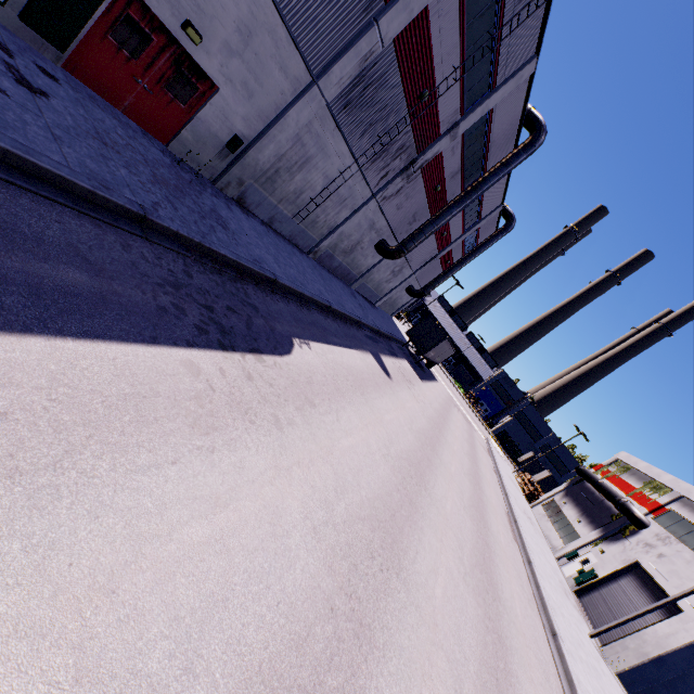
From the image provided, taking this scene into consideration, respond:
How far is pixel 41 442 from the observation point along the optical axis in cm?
309

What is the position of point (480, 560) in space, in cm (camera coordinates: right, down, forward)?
(447, 710, 1157)

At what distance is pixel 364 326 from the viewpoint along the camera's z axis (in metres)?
22.1

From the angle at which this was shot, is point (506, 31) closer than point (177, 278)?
No

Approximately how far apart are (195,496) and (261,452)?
1.58 metres

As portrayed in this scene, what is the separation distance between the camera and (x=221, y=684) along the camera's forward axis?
3059 millimetres

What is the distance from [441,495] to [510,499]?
17.1 metres

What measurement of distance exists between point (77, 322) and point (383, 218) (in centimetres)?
2019

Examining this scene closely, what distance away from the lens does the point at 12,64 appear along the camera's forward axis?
625cm

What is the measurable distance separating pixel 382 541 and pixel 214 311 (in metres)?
5.79

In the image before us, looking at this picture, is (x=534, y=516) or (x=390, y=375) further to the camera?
(x=534, y=516)

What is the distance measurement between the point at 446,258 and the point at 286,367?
3211cm

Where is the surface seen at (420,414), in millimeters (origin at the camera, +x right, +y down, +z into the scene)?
(4037, 3738, 19141)

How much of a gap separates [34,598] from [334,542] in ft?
13.3

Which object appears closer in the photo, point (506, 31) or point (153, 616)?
point (153, 616)

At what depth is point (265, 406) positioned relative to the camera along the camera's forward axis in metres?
6.54

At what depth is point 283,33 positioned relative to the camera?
9.89 metres

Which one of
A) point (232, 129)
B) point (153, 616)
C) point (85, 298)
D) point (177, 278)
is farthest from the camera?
point (232, 129)

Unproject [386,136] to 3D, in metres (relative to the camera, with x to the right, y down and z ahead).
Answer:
(1.81, -9.63, 15.84)

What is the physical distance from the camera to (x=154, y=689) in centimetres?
267

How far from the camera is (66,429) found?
334cm

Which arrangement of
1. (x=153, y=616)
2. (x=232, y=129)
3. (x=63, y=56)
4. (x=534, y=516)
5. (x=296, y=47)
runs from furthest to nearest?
(x=534, y=516)
(x=232, y=129)
(x=296, y=47)
(x=63, y=56)
(x=153, y=616)

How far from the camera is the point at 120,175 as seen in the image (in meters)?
7.02
